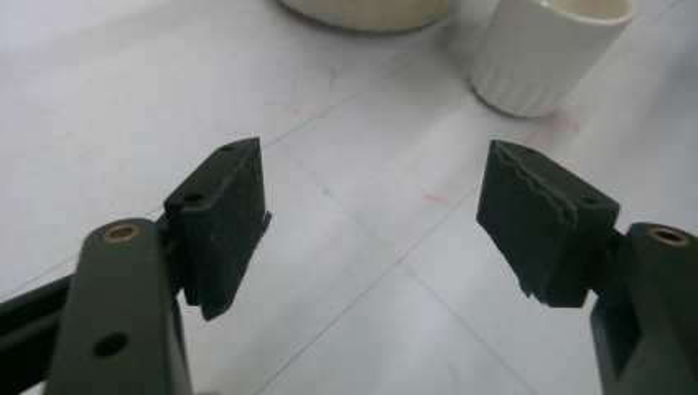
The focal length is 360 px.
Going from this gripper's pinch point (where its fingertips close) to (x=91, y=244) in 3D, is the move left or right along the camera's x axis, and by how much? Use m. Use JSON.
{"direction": "left", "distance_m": 0.057}

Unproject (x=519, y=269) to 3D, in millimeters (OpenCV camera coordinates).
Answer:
(45, 19, 94)

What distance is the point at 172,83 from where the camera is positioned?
0.211 meters

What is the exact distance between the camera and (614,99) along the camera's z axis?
25.1 cm

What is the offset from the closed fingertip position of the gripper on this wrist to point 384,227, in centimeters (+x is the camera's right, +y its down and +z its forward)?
(1.3, 1.9, 6.8)

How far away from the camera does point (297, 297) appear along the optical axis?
0.501 ft

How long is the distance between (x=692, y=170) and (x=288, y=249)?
0.825 feet

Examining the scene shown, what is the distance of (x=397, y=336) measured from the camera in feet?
0.487

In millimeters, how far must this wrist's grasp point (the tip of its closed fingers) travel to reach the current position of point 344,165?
87

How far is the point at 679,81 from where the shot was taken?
272 millimetres

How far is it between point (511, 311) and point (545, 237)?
91 millimetres

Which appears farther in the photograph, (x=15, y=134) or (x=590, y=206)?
(x=15, y=134)

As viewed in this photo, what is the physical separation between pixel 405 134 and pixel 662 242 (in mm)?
152

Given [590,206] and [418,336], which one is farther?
[418,336]

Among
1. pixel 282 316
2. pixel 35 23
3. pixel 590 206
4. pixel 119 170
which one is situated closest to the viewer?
pixel 590 206

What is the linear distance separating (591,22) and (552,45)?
1.8 cm

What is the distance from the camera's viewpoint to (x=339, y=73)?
233 mm

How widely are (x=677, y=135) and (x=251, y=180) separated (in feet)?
0.932

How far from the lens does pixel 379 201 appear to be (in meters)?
0.184

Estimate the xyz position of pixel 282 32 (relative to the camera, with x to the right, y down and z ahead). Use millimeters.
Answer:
(-47, -116, 249)

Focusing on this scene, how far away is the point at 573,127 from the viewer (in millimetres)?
230

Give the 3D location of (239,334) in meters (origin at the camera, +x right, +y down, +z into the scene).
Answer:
(-0.044, 0.055, 0.142)

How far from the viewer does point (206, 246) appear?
0.252ft

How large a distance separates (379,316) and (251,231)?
0.076 m

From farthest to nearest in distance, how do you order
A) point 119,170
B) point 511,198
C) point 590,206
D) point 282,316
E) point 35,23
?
point 35,23 → point 119,170 → point 282,316 → point 511,198 → point 590,206

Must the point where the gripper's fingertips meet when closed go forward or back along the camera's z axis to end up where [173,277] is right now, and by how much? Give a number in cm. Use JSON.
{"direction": "back", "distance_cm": 3.0}

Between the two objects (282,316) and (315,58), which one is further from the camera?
(315,58)
